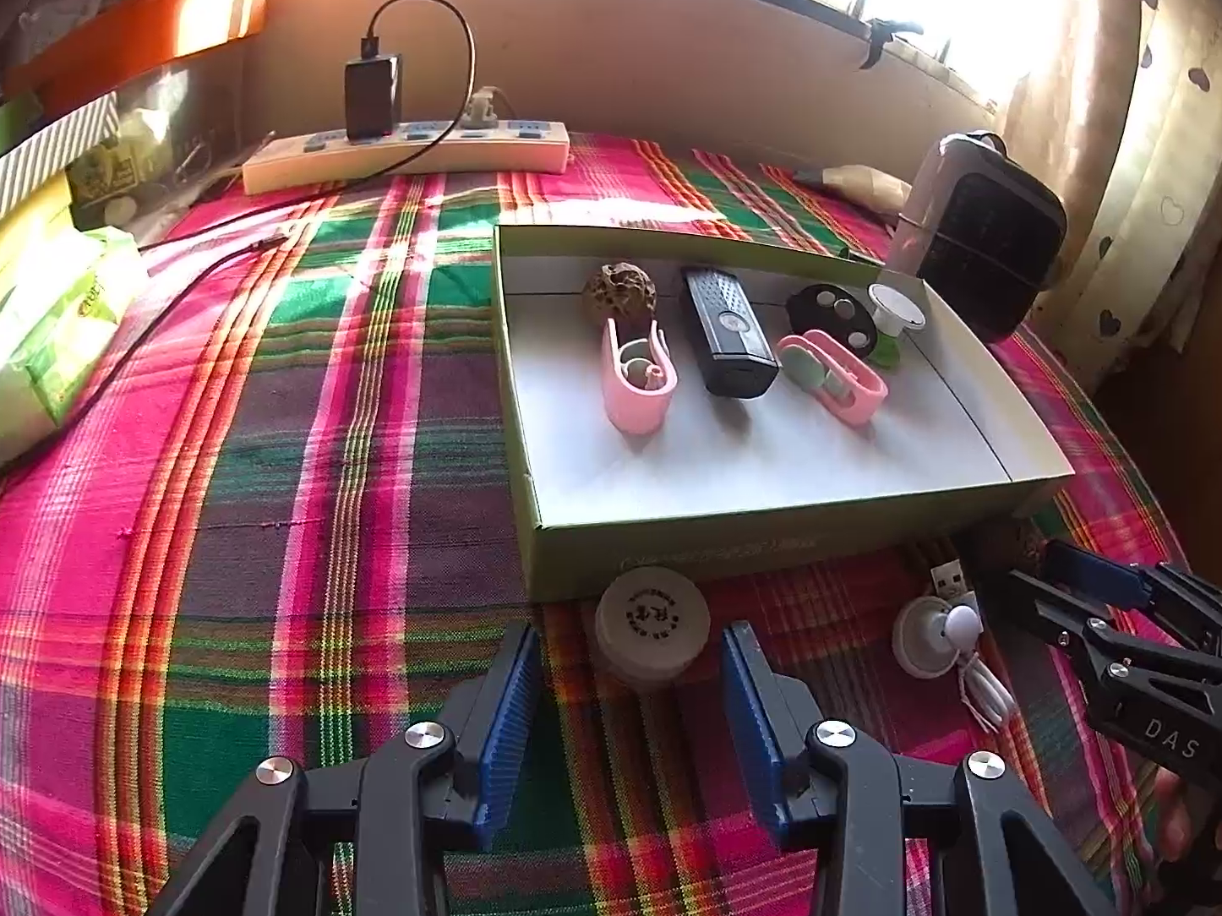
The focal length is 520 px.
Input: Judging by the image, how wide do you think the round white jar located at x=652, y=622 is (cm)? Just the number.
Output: 2.9
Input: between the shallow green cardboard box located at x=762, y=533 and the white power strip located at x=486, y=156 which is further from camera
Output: white power strip
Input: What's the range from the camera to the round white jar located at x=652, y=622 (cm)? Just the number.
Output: 11.9
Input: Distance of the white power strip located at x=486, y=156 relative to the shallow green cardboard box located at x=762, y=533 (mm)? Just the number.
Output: 337
